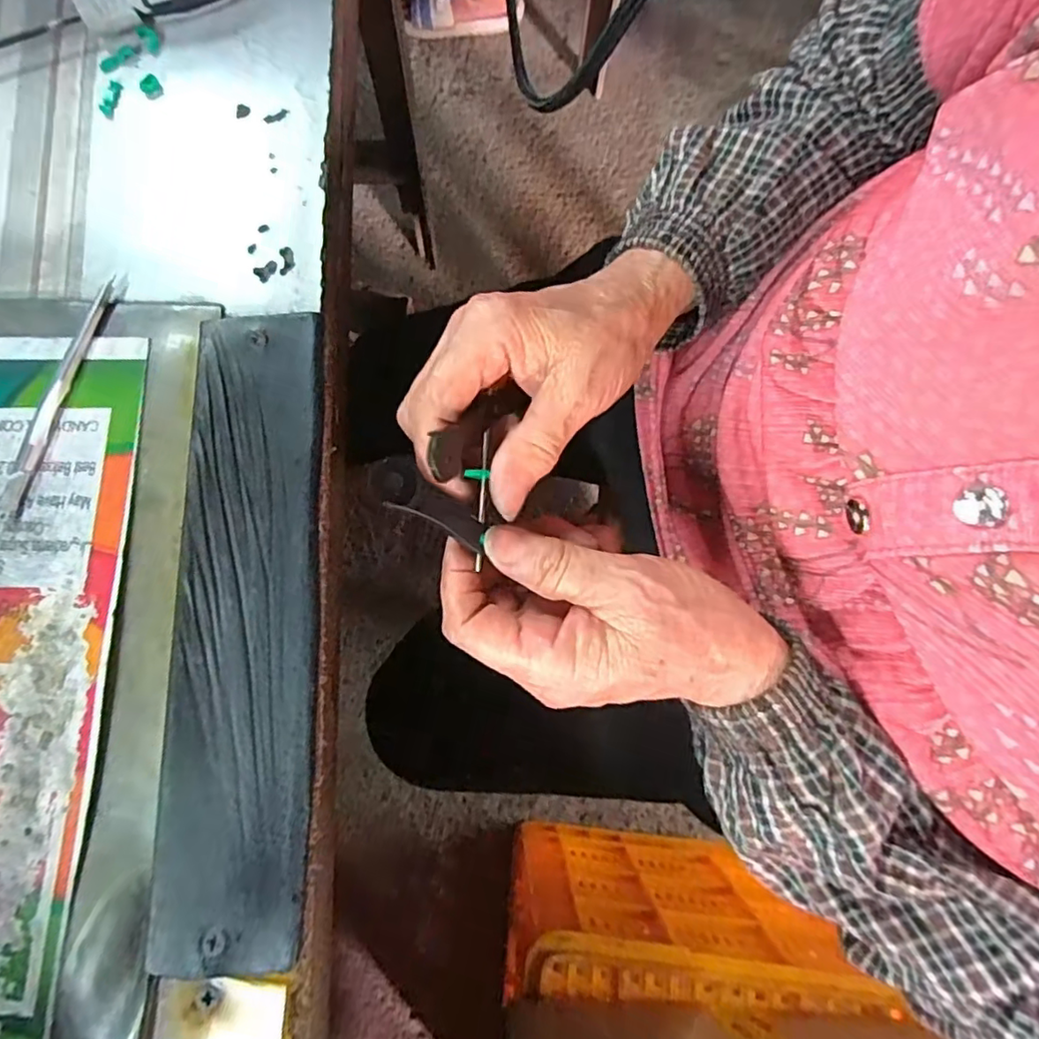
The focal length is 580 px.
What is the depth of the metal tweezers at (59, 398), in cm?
23.8
